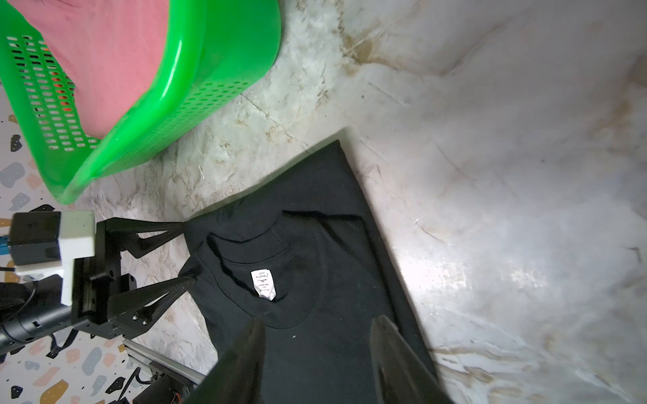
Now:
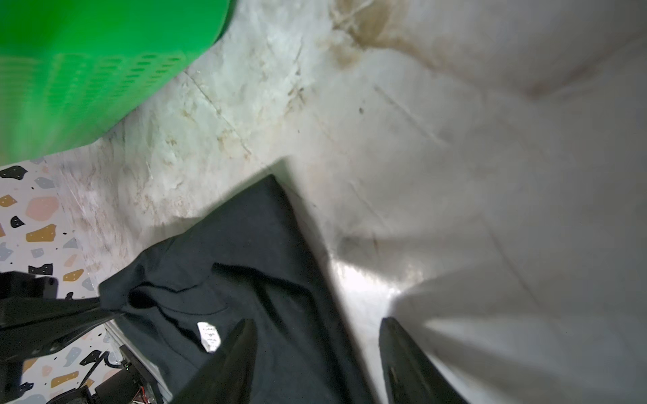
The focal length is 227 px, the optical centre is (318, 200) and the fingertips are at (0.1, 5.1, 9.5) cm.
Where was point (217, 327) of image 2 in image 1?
[272, 269]
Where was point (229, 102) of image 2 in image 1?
[275, 108]
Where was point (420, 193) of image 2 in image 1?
[399, 134]
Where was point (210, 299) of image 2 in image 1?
[272, 243]
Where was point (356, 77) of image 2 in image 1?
[358, 79]
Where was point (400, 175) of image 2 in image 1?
[388, 127]
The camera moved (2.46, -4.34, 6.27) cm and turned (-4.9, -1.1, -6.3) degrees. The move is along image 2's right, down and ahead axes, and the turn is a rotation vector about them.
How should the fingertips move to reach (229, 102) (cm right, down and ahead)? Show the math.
In image 1: (275, 108)
Lens distortion: small
With the camera's turn undone = (275, 108) rotated by (4.9, 1.1, 6.3) degrees = (290, 81)
Disparity in x = 290 - 229 = 61 px
Pixels from centre = 290 - 318 = -28 px
Depth = (focal length * move right - pixels from centre * move ahead) / disparity = (227 * 2.46 - (-28) * 6.27) / 61 = (558.42 - (-175.56)) / 61 = 733.98 / 61 = 12.0 cm
Right of the camera ≈ -4.7 cm
Down from the camera ≈ -4.8 cm
Offset = (right, down, depth) - fingertips = (-4.7, -4.8, 12.0) - (0.1, 5.1, 9.5) = (-4.8, -9.9, 2.5) cm
Between the fingers? no
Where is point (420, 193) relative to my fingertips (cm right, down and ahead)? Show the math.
In image 1: (399, 134)
Lens distortion: small, but non-square pixels can throw off triangulation
Estimated depth ≈ 7.8 cm
Right of the camera = (x - centre x) * depth / focal length = (420 - 318) * 7.8 / 227 = 3.5 cm
Down from the camera = (y - centre y) * depth / focal length = (193 - 200) * 7.8 / 227 = -0.2 cm
Offset = (right, down, depth) - fingertips = (3.5, -0.2, 7.8) - (0.1, 5.1, 9.5) = (3.4, -5.3, -1.7) cm
Between the fingers? no
